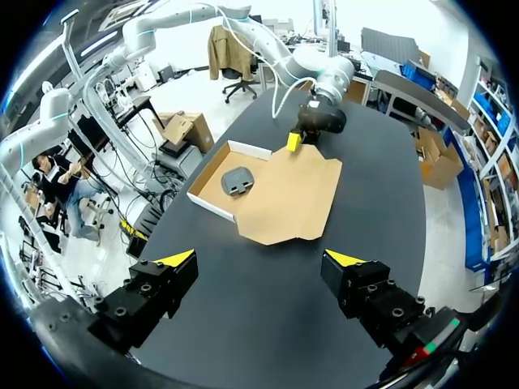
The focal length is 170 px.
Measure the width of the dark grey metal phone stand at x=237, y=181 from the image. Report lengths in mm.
Approx. 82 mm.
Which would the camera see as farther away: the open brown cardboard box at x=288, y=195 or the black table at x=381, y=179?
The black table.
